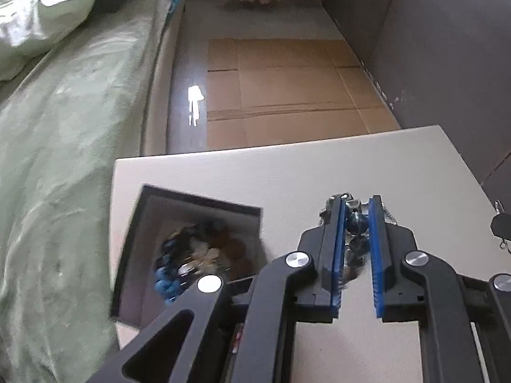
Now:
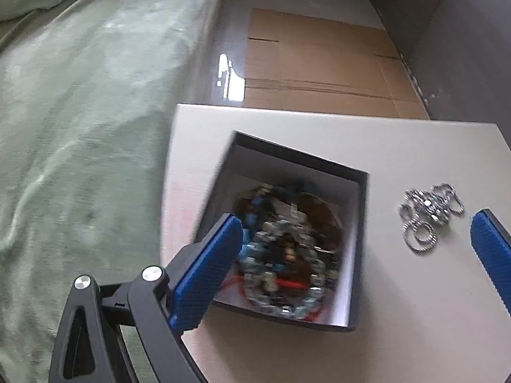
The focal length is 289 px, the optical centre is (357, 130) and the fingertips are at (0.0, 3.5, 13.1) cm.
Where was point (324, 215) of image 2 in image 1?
[239, 249]
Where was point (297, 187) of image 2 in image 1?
[208, 226]
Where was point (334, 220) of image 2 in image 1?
[248, 253]
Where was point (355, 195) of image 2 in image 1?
[257, 229]
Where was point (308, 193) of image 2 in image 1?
[221, 230]
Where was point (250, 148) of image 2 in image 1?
[163, 197]
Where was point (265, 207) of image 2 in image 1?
[182, 247]
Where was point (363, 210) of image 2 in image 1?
[259, 243]
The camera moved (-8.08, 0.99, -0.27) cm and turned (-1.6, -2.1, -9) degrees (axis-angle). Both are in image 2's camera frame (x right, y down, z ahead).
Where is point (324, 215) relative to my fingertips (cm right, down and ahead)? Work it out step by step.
Same point in image 1: (239, 249)
Lens distortion: too large to triangulate
Estimated depth ≈ 22.6 cm
Right of the camera ≈ -2.6 cm
Down from the camera ≈ 6.9 cm
From the fingertips = (right, down, depth) - fingertips = (-2.6, 6.9, 22.6) - (0.0, 3.5, 13.1) = (-2.6, 3.4, 9.5) cm
Would the fingertips close on that exact spot? no
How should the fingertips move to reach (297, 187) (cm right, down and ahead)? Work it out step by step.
Same point in image 1: (208, 226)
Lens distortion: too large to triangulate
Estimated depth ≈ 21.6 cm
Right of the camera ≈ -4.6 cm
Down from the camera ≈ 4.4 cm
From the fingertips = (right, down, depth) - fingertips = (-4.6, 4.4, 21.6) - (0.0, 3.5, 13.1) = (-4.6, 0.9, 8.5) cm
Would the fingertips close on that exact spot? no
